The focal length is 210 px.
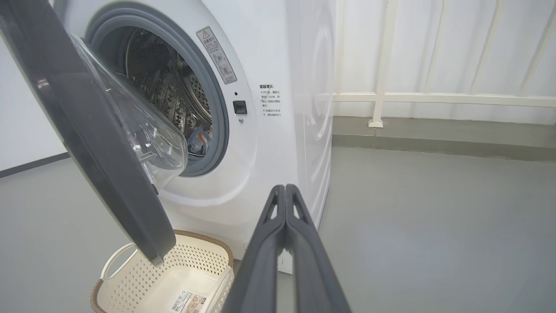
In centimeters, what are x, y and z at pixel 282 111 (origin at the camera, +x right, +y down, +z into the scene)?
(0.7, -5.9, 29.7)

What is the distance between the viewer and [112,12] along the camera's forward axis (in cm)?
31.5

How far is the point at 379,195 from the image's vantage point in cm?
75.9

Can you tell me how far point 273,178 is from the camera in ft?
1.205

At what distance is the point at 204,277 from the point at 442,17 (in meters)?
1.216

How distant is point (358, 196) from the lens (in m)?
0.765

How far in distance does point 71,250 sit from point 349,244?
0.912 m

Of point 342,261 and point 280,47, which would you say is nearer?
point 280,47

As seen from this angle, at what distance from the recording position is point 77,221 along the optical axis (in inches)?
32.21

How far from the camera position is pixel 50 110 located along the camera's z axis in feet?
0.473

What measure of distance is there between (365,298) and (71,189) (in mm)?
1368

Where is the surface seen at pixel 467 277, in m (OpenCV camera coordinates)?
(0.450, 0.291, 0.478)

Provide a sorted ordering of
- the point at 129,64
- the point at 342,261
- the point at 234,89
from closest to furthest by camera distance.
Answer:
the point at 234,89 → the point at 129,64 → the point at 342,261

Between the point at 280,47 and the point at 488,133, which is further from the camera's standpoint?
the point at 488,133

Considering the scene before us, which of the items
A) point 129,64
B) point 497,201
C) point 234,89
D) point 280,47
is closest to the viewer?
point 280,47

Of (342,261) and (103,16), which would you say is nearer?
(103,16)

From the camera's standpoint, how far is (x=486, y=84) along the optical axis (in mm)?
860

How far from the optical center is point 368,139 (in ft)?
3.286

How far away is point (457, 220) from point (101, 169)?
84.2 centimetres

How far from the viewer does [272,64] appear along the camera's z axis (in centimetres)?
26.9

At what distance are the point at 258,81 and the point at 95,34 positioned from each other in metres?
0.312

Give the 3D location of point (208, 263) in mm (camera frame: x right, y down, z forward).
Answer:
(-178, 286, 553)

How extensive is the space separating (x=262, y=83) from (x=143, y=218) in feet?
0.680
